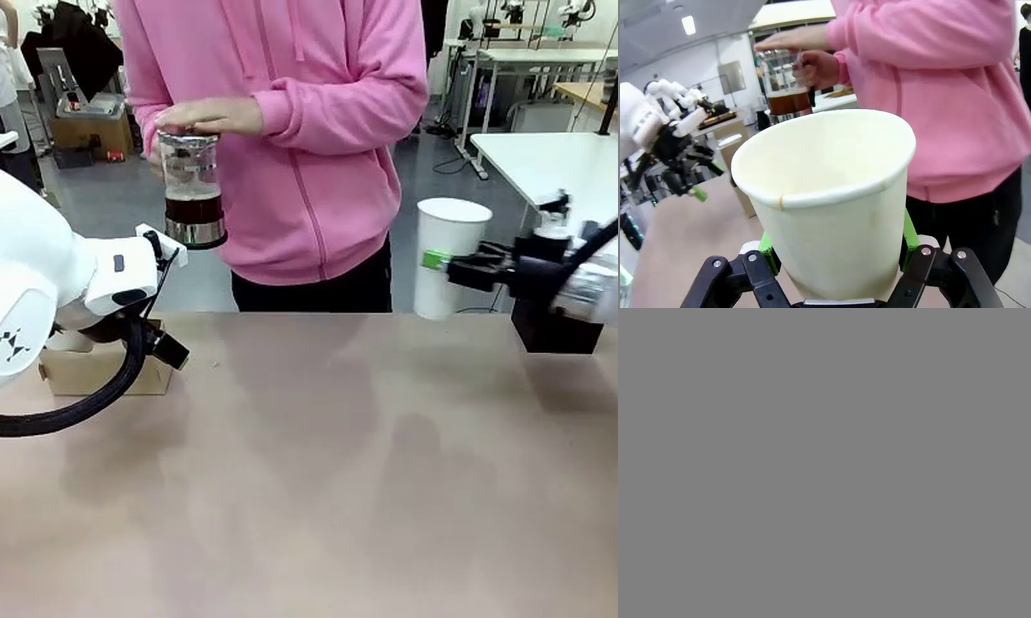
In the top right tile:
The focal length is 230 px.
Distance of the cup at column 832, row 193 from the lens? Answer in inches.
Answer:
It's 2.5 in away.
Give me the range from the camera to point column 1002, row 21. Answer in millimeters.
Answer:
Its depth is about 178 mm.
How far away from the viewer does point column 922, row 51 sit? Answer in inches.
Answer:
Point column 922, row 51 sits about 9.9 in away.
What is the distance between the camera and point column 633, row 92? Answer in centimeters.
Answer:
36.9 cm.
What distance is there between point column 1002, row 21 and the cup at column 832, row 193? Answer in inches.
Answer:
About 11.4 in apart.
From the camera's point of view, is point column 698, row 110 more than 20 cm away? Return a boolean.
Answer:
true
